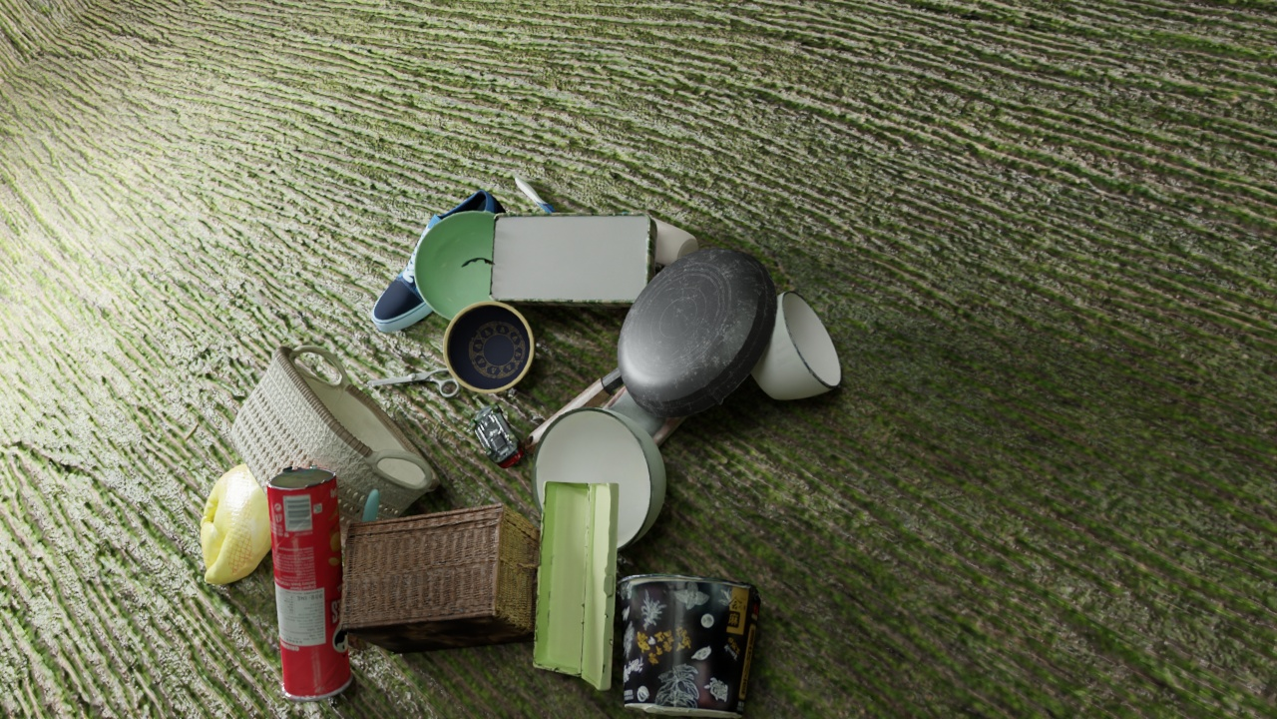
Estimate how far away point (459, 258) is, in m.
1.167
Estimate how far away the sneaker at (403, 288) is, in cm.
126.0
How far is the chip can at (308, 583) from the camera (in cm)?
94.7
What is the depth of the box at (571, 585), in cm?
88.3
